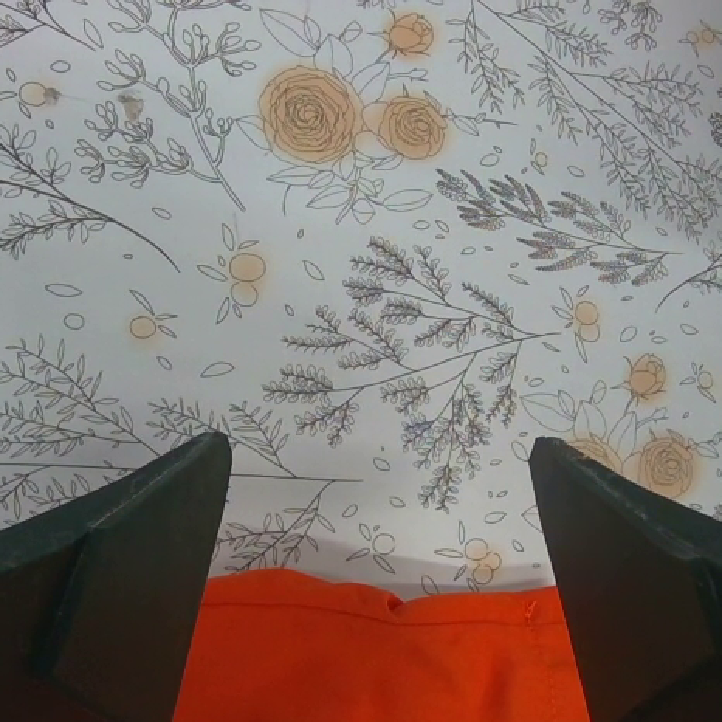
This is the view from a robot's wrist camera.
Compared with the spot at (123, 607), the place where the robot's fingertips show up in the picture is higher.
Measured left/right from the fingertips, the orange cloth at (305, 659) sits 2.2 centimetres left.
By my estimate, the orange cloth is 18.3 centimetres from the camera.
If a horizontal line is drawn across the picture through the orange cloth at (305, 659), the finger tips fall above it.
